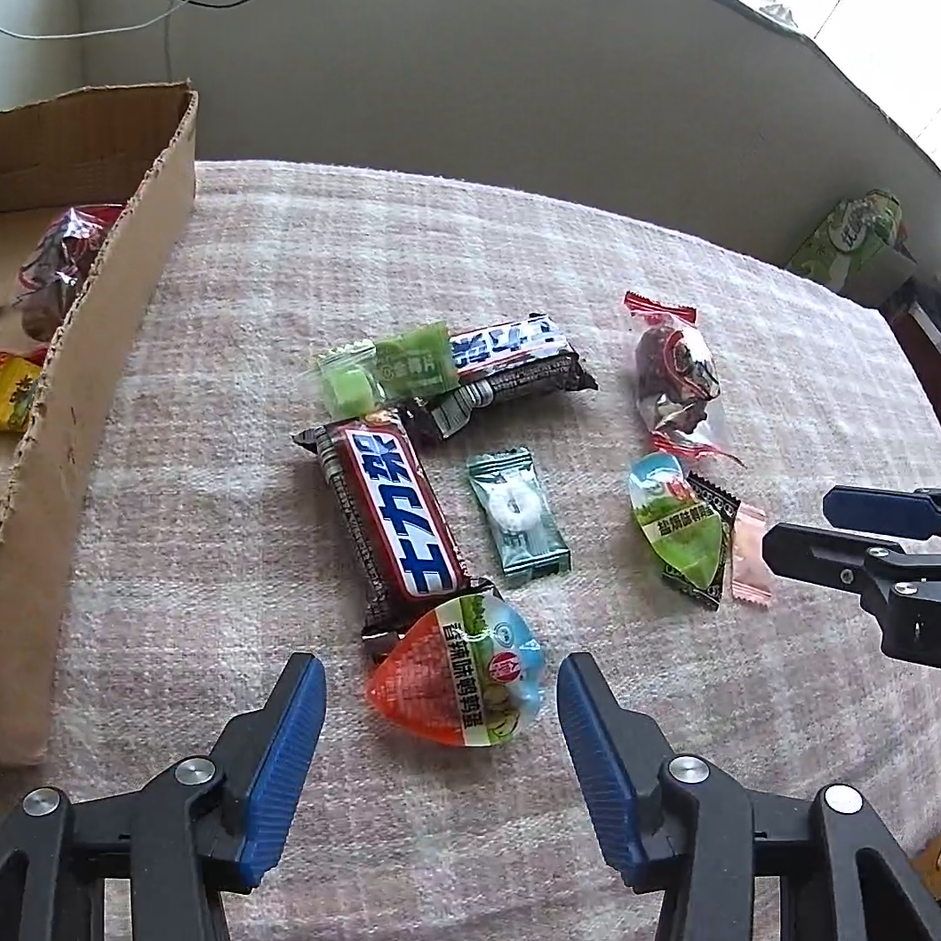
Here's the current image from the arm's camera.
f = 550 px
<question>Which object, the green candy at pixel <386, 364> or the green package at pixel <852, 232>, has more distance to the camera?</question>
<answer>The green package</answer>
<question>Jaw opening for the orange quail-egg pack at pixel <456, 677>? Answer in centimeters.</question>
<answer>4.4 centimeters</answer>
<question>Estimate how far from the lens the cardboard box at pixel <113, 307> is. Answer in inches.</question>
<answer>5.4 inches</answer>
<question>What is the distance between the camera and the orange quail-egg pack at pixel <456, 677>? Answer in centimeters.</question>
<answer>14.0 centimeters</answer>
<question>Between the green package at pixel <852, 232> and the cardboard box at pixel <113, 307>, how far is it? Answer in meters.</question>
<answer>1.009 meters</answer>
